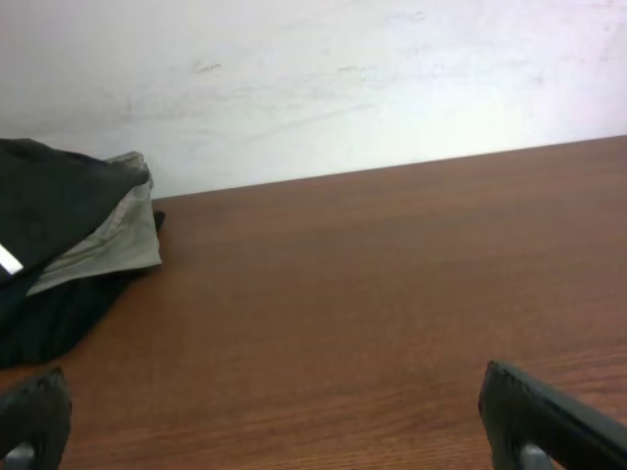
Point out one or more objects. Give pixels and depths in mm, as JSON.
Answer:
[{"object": "pale wall", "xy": [355, 78], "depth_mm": 574}]

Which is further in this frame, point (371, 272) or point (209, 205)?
point (209, 205)

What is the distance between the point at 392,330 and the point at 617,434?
0.938ft

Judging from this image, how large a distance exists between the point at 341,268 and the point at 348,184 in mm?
206

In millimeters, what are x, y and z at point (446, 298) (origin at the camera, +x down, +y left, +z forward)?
(55, -114, 376)

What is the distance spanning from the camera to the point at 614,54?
0.608 m

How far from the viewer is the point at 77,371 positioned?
0.330 m

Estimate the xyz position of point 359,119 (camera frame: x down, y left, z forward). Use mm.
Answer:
(-162, -64, 603)

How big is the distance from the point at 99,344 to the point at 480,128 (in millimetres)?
569

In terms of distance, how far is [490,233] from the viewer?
0.463 m

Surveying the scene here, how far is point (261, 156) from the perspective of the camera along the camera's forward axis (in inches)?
24.00

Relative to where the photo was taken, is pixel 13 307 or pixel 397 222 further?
pixel 397 222

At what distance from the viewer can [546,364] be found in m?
0.308

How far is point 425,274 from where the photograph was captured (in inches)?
16.07

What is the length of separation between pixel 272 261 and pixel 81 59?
35.9 cm

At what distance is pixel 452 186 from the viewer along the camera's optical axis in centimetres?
57.0

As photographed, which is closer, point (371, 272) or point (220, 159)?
point (371, 272)

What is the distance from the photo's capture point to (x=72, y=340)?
1.146 feet
